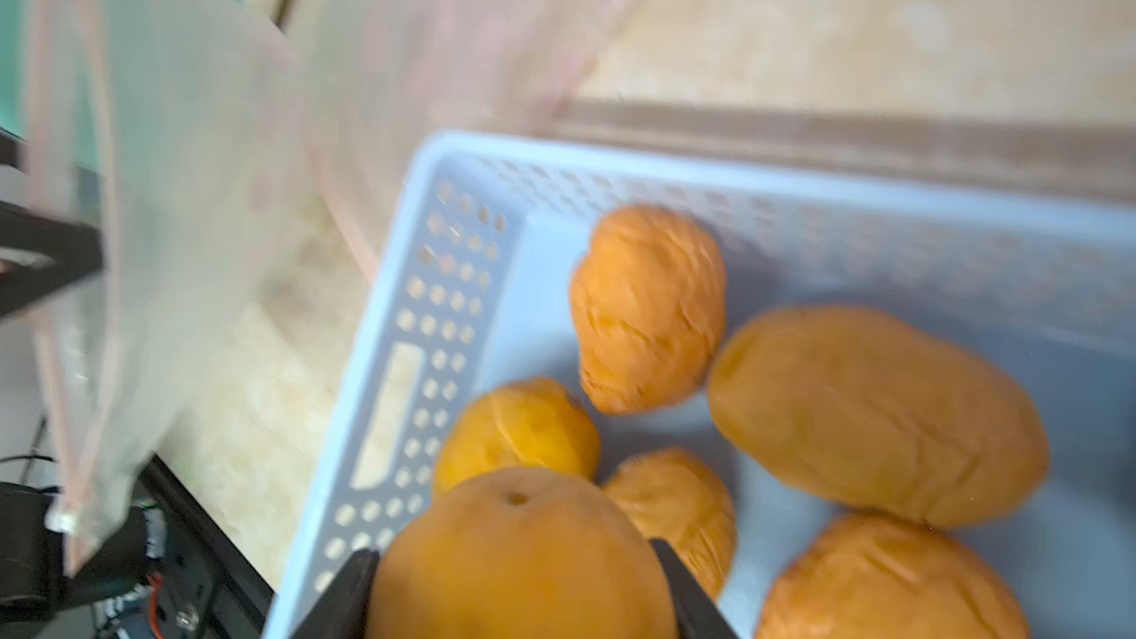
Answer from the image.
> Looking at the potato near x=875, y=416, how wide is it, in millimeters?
56 mm wide.
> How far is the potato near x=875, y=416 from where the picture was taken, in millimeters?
Around 150 mm.
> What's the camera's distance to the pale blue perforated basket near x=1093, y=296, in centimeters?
That's 14.1 cm.
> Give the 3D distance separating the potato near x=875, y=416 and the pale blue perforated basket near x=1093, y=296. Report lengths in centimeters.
Just about 6.5 cm.
